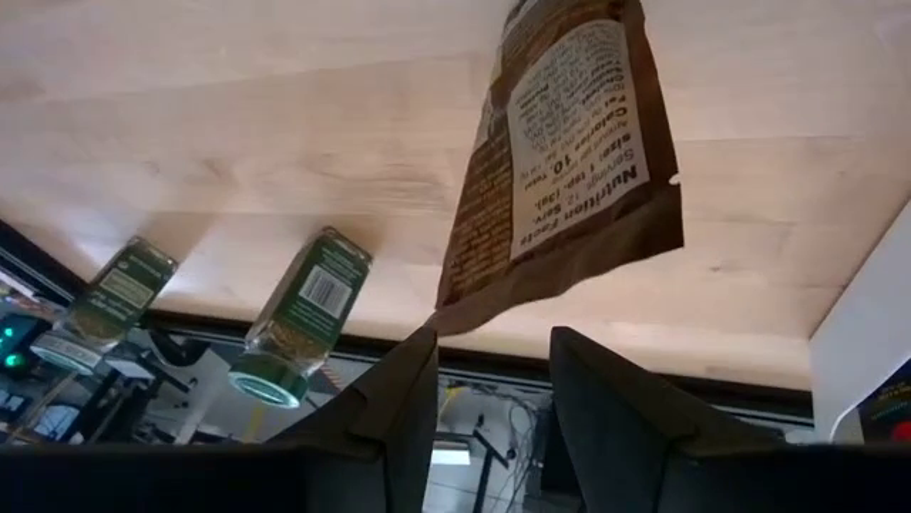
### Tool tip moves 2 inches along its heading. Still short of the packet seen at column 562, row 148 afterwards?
No.

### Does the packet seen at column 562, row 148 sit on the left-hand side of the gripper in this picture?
No.

